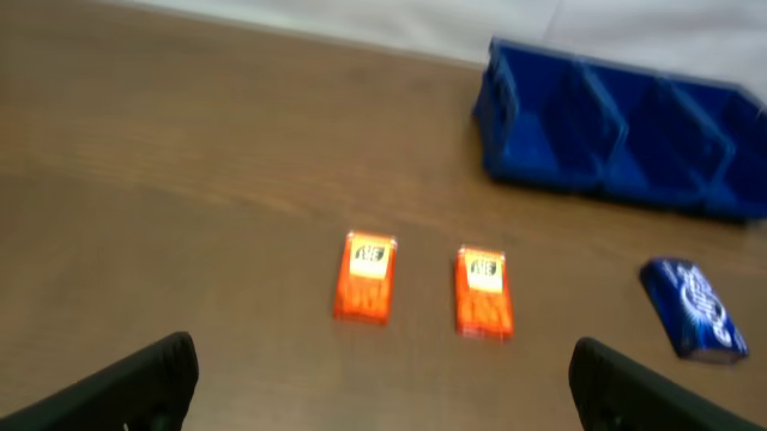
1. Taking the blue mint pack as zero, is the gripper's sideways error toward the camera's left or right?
left
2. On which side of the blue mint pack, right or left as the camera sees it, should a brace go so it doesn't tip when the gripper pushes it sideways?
right
